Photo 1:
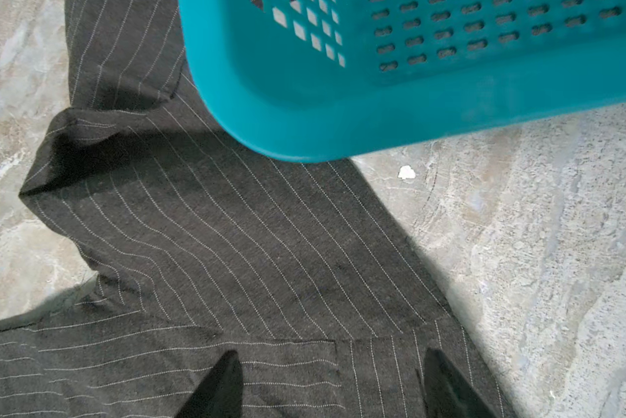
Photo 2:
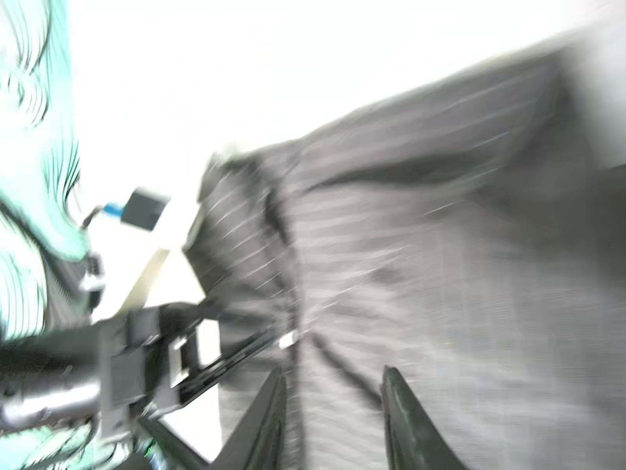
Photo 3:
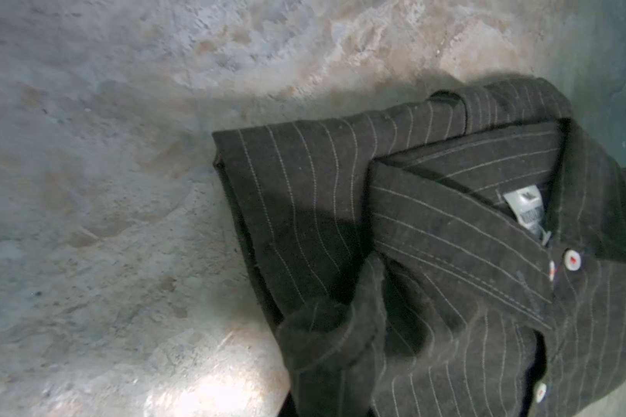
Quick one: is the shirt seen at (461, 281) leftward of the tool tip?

no

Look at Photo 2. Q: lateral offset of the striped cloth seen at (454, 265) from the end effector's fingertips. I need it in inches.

right: 3

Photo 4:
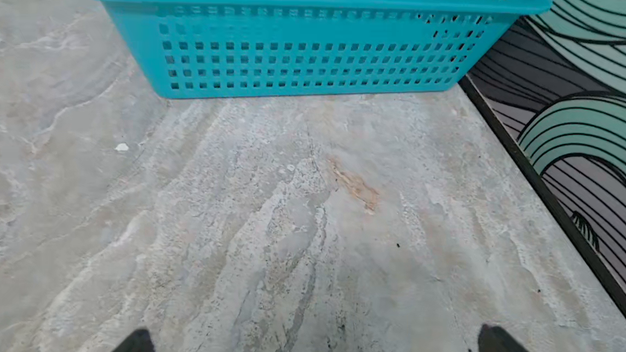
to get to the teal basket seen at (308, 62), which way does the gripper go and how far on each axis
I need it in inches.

right: 0, then up: 0, then forward: 9

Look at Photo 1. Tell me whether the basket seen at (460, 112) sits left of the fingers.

no

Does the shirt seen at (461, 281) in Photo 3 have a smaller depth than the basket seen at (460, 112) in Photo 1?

no

